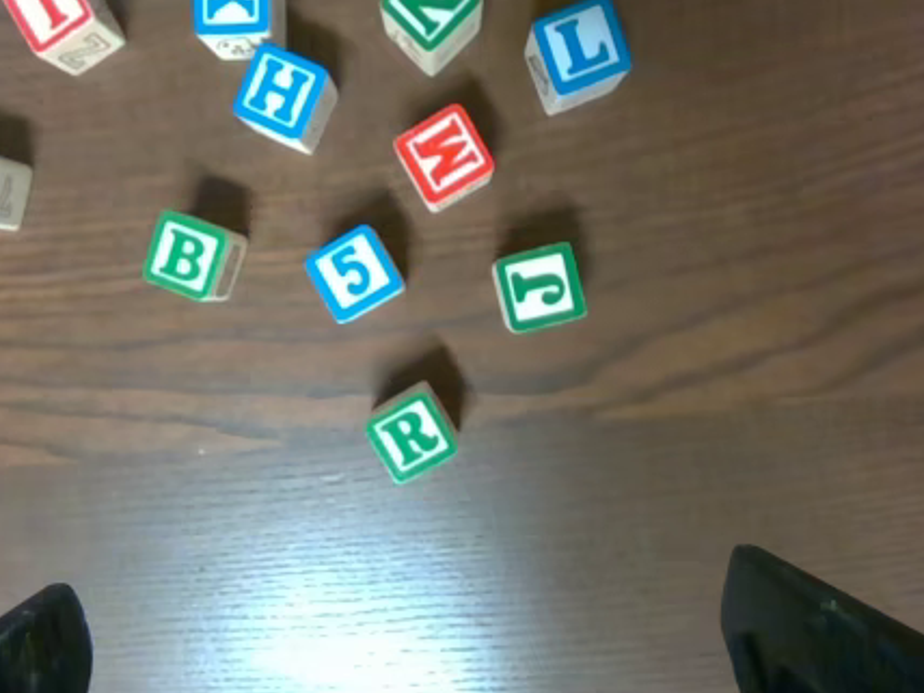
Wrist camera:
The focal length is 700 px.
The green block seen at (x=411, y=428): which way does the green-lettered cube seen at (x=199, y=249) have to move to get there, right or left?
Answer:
right
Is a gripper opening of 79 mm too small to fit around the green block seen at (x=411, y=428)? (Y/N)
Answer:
N
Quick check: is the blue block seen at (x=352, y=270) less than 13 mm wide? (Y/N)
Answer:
N
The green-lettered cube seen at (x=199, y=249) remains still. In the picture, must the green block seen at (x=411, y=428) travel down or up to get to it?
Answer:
up
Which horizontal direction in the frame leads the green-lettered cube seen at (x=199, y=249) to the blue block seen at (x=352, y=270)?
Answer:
right
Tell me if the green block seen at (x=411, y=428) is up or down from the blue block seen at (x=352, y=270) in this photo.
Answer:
down
